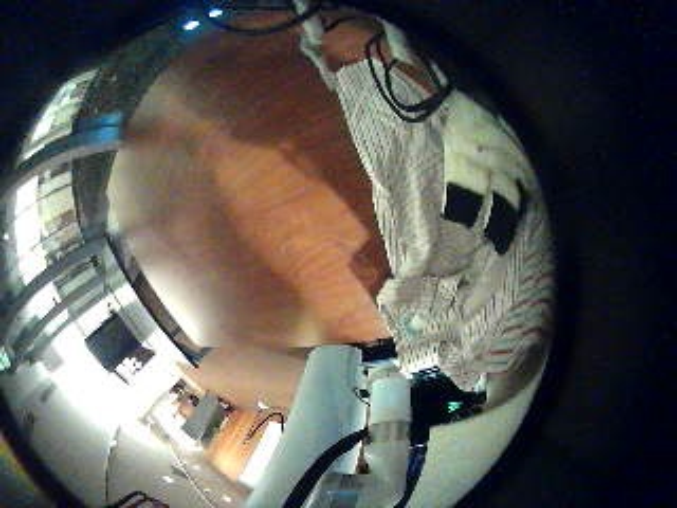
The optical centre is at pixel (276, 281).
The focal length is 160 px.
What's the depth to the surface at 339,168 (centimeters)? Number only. 12.5
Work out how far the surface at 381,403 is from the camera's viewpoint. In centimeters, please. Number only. 23.4
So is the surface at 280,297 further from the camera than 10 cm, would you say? Yes
